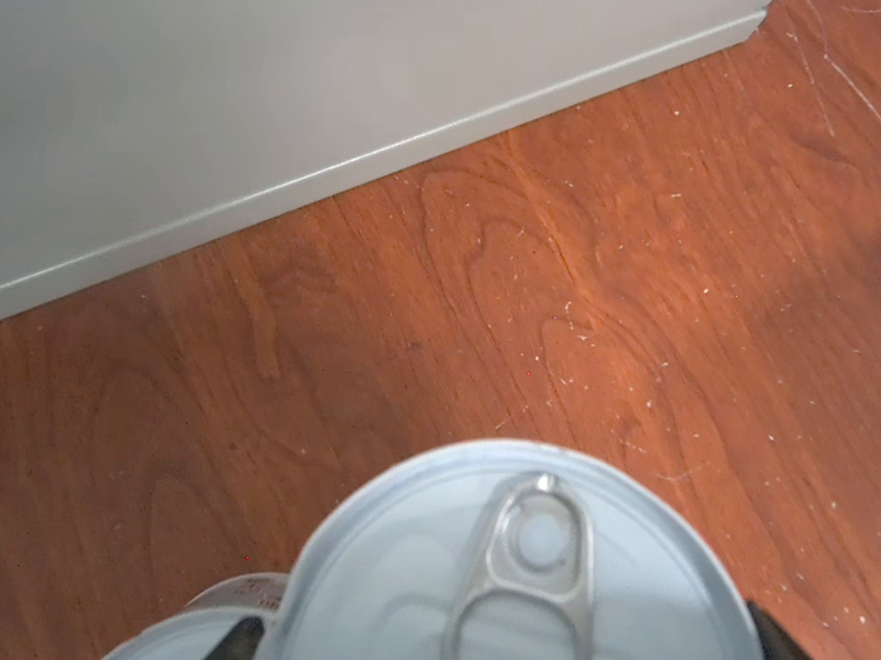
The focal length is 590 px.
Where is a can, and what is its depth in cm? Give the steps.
Location: (512, 642)
Opposite edges: (271, 623), (753, 623)
Size in the image = 753 - 271 = 482 px
Real size ≈ 7.0 cm
Distance from the camera = focal length · real size / size in the image = 590 · 7.0 / 482 = 8.6 cm
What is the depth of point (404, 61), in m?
0.18
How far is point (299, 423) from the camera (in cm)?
21.0
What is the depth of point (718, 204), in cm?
27.1
